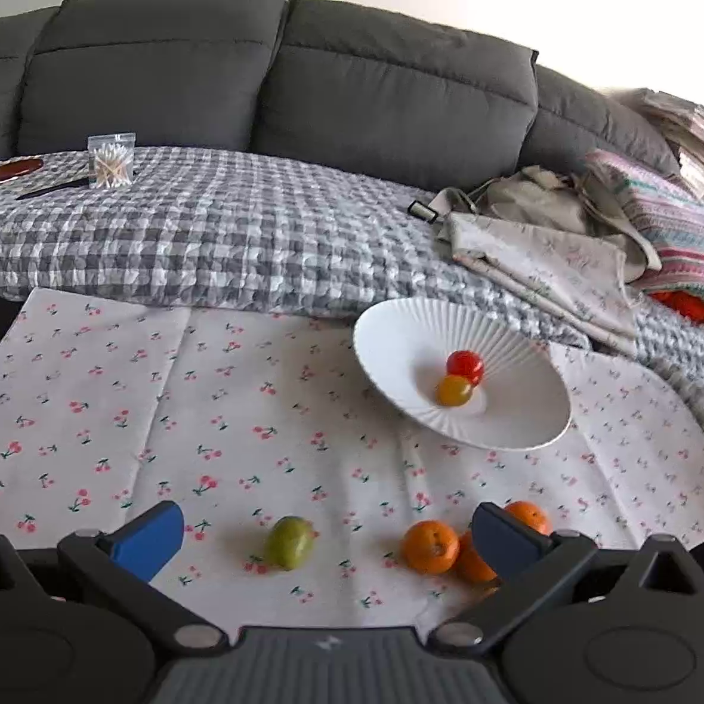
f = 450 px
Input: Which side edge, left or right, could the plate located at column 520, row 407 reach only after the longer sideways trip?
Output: left
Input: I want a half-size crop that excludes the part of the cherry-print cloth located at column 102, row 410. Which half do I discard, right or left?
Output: left
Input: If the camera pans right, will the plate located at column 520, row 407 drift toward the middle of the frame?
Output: yes
